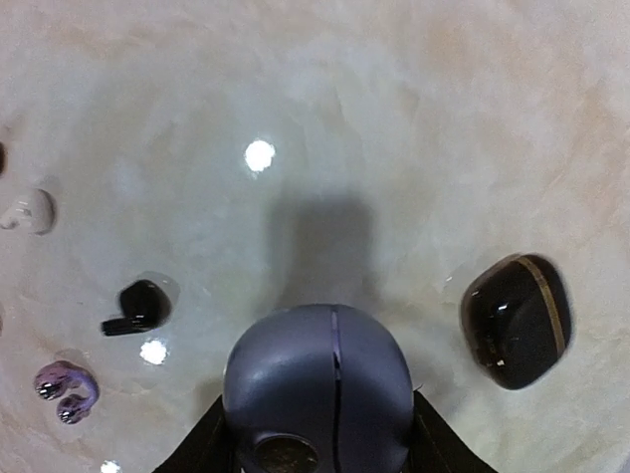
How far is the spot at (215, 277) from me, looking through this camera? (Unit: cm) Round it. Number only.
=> 12
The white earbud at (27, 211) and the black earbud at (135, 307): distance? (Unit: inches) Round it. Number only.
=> 3
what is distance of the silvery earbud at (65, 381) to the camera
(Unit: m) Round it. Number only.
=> 0.11
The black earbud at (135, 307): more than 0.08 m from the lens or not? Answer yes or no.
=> Yes.
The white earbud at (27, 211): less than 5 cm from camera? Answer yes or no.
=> No.
